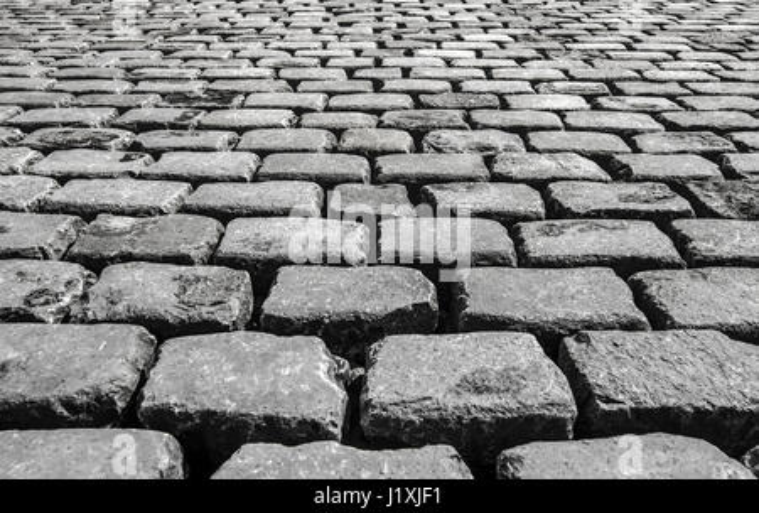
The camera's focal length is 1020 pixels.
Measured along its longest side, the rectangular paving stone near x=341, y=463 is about 7.3 inches.
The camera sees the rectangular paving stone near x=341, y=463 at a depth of 30.8 inches.
